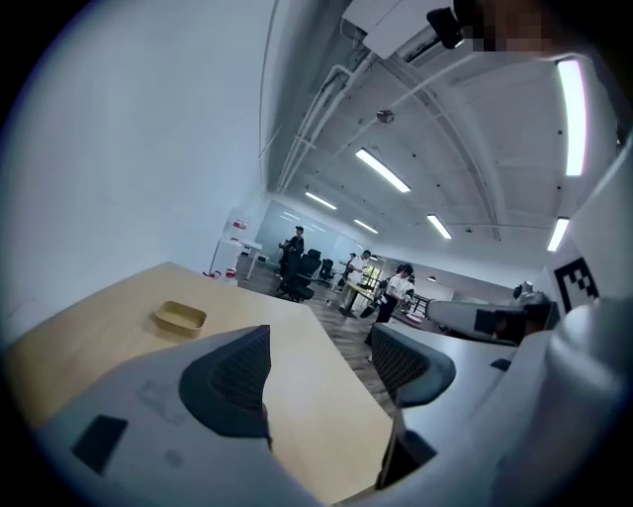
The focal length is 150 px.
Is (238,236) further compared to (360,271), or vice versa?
(360,271)

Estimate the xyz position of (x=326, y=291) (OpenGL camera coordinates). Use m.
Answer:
(0.274, -1.253, -4.715)

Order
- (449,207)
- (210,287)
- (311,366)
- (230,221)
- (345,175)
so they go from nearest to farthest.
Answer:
(311,366)
(210,287)
(230,221)
(449,207)
(345,175)

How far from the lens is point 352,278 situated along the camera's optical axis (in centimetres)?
357.1

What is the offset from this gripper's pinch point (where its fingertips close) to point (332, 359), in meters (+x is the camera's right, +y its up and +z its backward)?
(0.052, -0.395, -0.434)

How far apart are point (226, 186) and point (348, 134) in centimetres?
249.9

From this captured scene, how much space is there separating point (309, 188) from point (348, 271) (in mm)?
2991

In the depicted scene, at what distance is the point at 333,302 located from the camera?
388.4 cm

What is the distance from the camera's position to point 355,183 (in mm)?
4112

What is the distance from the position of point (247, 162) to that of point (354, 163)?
2681mm

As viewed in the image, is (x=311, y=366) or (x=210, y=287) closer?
(x=311, y=366)

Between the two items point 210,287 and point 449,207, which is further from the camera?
point 449,207

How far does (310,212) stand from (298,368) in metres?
4.695

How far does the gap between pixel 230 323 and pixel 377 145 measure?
3.326 meters

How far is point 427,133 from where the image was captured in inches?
62.05

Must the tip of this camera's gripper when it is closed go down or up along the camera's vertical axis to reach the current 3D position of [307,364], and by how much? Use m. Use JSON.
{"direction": "down", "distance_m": 0.355}

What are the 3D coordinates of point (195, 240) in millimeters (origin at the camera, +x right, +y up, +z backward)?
(-990, 103, -999)

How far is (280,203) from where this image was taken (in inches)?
181.36

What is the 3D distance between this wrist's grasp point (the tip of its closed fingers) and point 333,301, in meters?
4.054

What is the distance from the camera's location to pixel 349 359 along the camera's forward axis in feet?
5.294

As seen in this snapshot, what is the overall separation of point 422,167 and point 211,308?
3.604 m

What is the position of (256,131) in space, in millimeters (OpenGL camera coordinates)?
(-606, 1196, -1162)

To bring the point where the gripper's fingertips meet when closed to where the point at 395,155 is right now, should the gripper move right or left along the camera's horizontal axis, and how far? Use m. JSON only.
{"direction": "right", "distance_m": 1.486}

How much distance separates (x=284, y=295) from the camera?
2795mm

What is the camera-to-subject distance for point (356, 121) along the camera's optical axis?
1.972 metres

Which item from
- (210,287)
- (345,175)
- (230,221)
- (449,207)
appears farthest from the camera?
(345,175)

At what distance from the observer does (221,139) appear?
2.263 feet
